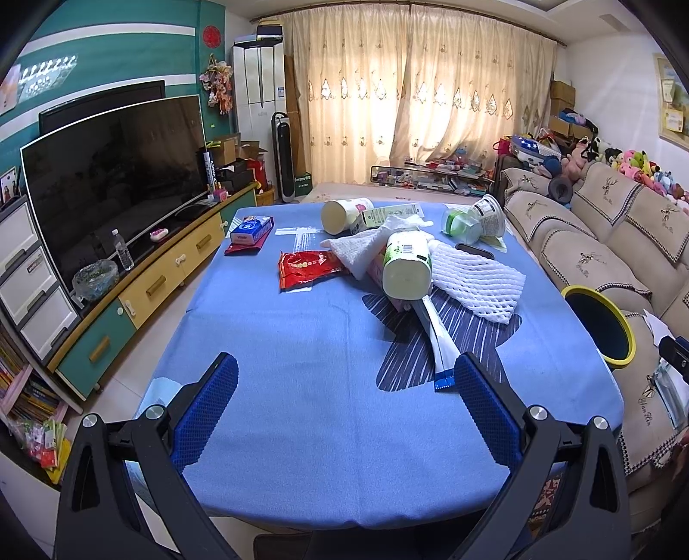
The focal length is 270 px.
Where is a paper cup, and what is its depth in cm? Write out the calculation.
Position in the image: (338, 214)
Edges: (346, 199), (348, 228)
Size in pixels = √((348 - 346)² + (228 - 199)²) = 29 px
Real size ≈ 5.3 cm
Depth = focal length · real size / size in pixels = 270 · 5.3 / 29 = 49.3 cm
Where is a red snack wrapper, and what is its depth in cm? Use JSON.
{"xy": [302, 267], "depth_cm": 40.3}
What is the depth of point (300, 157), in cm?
267.3
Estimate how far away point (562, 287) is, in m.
1.051
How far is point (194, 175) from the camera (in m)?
1.707
